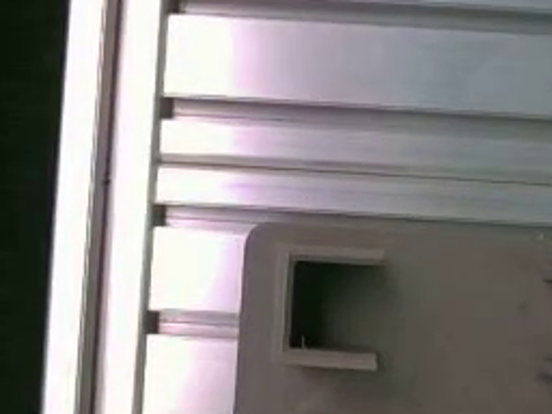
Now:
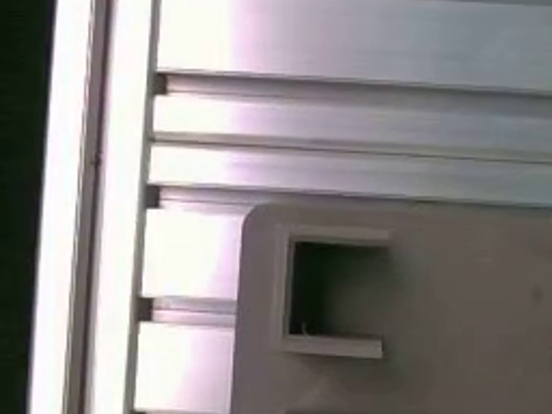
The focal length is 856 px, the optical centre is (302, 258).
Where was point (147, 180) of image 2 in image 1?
[154, 199]
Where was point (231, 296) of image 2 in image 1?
[234, 310]
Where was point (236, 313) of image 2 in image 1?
[238, 326]
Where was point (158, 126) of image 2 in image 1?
[165, 148]
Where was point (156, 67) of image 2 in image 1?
[163, 92]
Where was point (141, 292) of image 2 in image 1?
[149, 305]
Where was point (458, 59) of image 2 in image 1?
[449, 85]
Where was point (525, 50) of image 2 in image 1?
[512, 76]
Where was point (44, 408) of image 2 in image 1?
out of view
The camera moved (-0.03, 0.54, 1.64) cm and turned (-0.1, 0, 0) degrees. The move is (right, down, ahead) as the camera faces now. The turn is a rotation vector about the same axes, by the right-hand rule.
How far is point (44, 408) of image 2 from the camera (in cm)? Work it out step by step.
Same point in image 1: out of view, so can't triangulate
Estimated depth ≈ 30.0 cm
